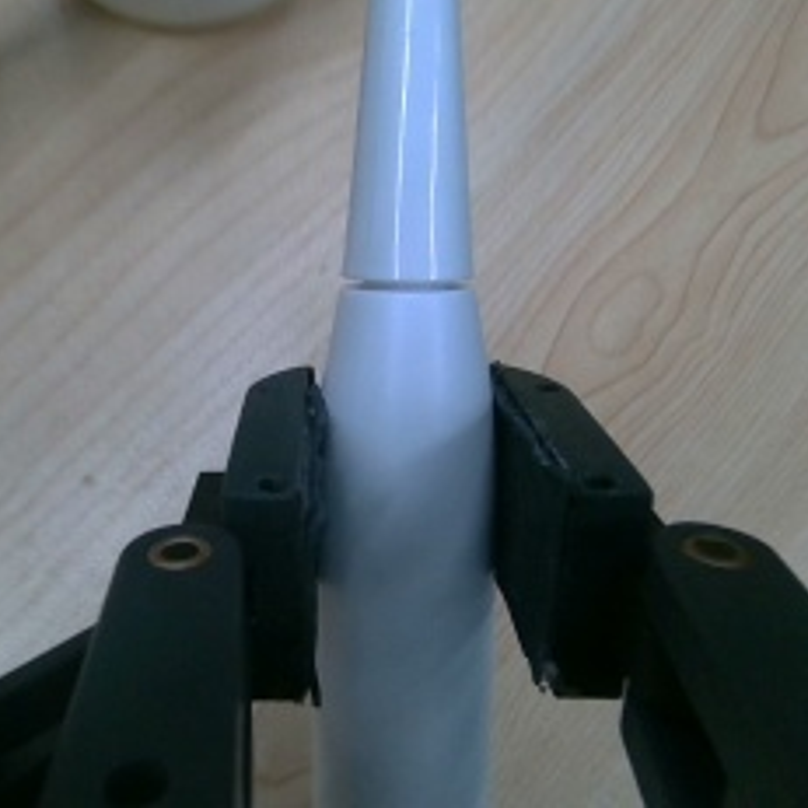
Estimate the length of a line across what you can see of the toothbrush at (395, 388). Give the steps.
True size: about 2.1 cm
Edges: (323, 388), (487, 388)
Size in the image = 487 - 323 = 164 px
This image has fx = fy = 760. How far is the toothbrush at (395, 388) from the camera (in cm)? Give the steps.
Depth = focal length * true size / size in the image = 760 * 2.1 / 164 = 9.7 cm
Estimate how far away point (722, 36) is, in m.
0.200
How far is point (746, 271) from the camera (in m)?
0.182
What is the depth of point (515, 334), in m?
0.174
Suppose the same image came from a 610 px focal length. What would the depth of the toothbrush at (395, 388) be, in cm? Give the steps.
Depth = focal length * true size / size in the image = 610 * 2.1 / 164 = 7.8 cm
